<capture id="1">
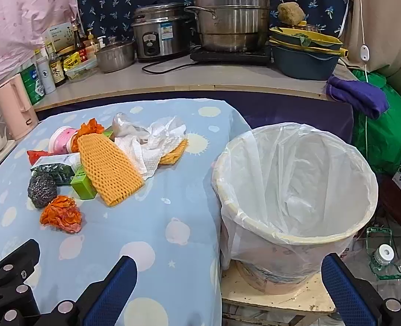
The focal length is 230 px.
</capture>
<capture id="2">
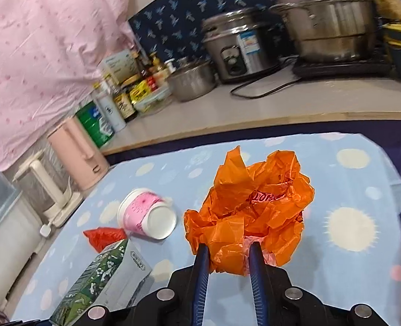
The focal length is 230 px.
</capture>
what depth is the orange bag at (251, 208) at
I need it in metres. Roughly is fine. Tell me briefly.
Close to 0.13m.

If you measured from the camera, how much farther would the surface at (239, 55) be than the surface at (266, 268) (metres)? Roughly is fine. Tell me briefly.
Close to 0.59m.

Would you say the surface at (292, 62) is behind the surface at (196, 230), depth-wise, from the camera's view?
Yes.

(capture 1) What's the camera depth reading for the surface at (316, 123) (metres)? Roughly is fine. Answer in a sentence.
I'd estimate 0.68m.

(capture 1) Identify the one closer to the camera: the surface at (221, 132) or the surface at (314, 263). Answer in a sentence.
Pretty sure it's the surface at (314, 263).

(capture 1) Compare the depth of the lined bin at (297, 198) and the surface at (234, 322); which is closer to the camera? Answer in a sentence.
It looks like the lined bin at (297, 198) is nearer.

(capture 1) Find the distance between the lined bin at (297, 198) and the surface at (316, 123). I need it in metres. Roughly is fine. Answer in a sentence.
It comes to 0.35m.

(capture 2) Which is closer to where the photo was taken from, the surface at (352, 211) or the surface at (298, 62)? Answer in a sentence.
The surface at (352, 211) is closer.

